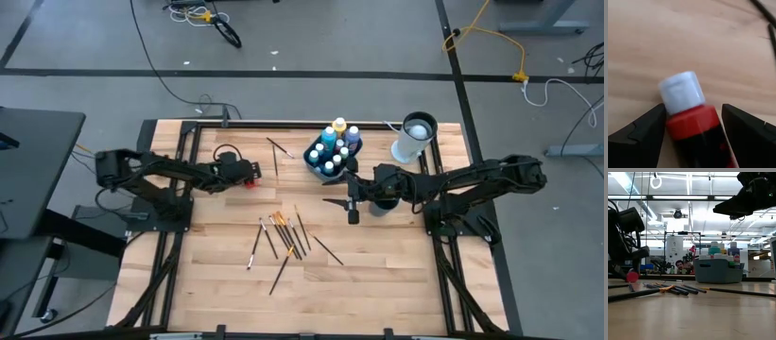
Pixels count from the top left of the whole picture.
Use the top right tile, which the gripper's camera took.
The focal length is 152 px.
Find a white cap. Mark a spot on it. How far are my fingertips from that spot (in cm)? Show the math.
Where the fingertips would meet: at (695, 111), depth ~ 11.0 cm
White cap: at (679, 91), depth ~ 9.6 cm
Forward = object depth - fingertip depth = 9.6 - 11.0 = -1.4 cm
Right of the fingertips ~ -1.1 cm
Down from the fingertips ~ -1.5 cm
Total distance = sqrt(forward**2 + right**2 + down**2) = sqrt((-1.4)**2 + (-1.1)**2 + (-1.5)**2) = 2.3 cm
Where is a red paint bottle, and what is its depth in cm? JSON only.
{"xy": [691, 122], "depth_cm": 9.0}
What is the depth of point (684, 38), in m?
0.14
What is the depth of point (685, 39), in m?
0.14
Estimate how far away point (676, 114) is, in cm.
9.6
